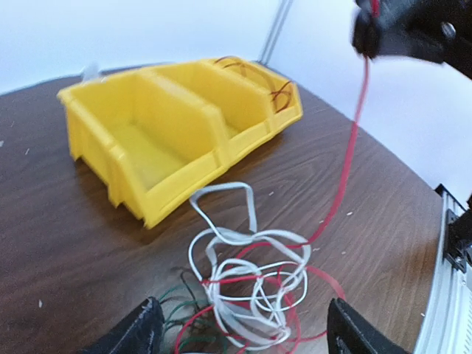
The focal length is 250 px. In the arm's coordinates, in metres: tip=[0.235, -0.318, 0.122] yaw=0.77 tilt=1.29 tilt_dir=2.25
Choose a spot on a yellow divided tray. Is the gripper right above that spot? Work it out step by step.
Yellow divided tray: at (158, 130)
Spot straight below the gripper: (203, 353)
Offset right in the image ≈ -0.093 m
Offset up in the image ≈ 0.238 m
Image right, in the arm's axes = (cos(yaw), sin(yaw)) = (cos(0.77), sin(0.77)) = (0.718, 0.696)
Image up, in the arm's axes = (-sin(yaw), cos(yaw)) = (-0.696, 0.718)
Move = offset right * image right + offset up * image up = -0.093 * (0.718, 0.696) + 0.238 * (-0.696, 0.718) = (-0.232, 0.106) m
New position = tip + move = (0.235, -0.318) + (-0.232, 0.106) = (0.003, -0.212) m
Length of the move = sqrt((-0.232)^2 + 0.106^2) = 0.255 m
Lined up (within 0.02 m)? 0.255 >= 0.02, so no
